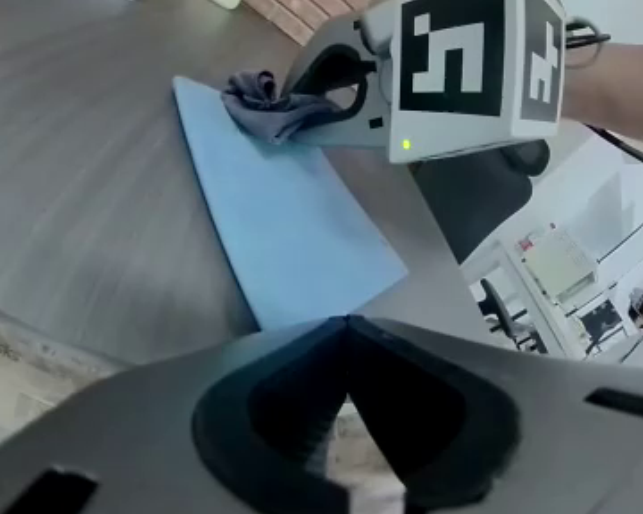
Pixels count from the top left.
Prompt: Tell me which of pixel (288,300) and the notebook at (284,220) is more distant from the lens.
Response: notebook at (284,220)

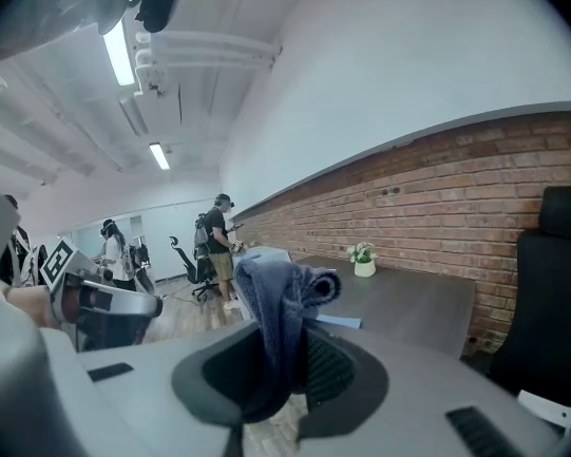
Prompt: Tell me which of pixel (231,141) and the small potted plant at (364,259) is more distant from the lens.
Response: pixel (231,141)

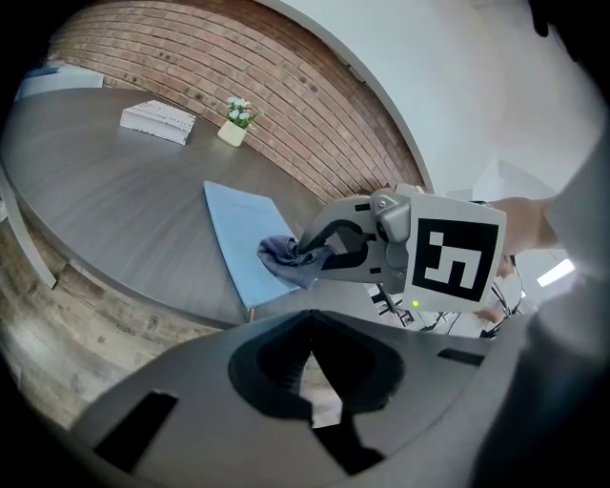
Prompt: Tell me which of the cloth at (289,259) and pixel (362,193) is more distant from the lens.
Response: pixel (362,193)

